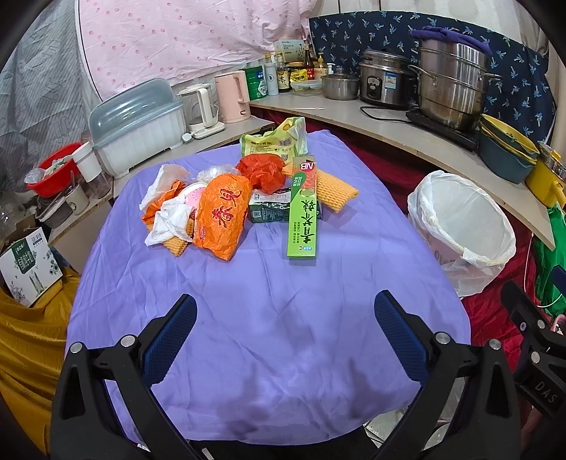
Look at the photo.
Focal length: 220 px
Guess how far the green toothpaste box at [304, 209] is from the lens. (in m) 0.309
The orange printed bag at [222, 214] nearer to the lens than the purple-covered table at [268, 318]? no
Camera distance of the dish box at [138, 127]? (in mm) 594
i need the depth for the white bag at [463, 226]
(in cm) 42.2
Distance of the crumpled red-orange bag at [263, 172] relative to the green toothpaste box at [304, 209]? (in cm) 9.0
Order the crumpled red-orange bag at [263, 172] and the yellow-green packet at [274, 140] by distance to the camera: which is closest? crumpled red-orange bag
